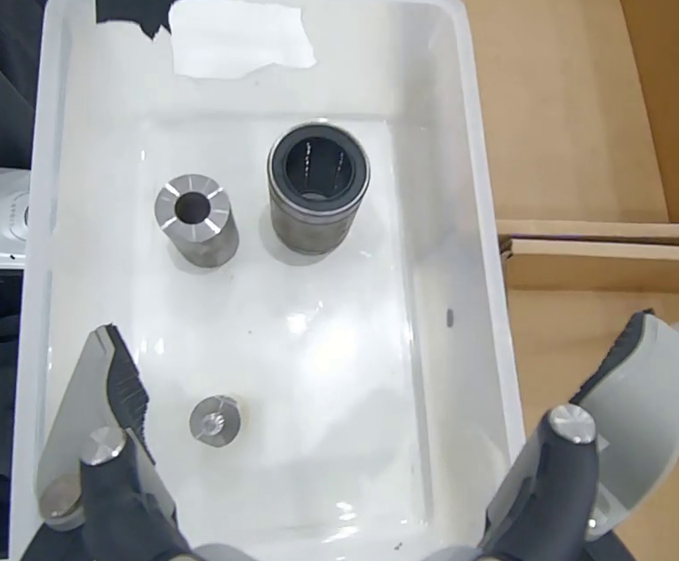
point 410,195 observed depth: 28.7 centimetres
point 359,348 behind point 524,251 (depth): 5.0 centimetres
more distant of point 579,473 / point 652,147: point 652,147
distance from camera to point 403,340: 27.3 centimetres
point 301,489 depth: 24.8 centimetres
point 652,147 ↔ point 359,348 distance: 28.8 centimetres
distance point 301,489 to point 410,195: 19.9 centimetres
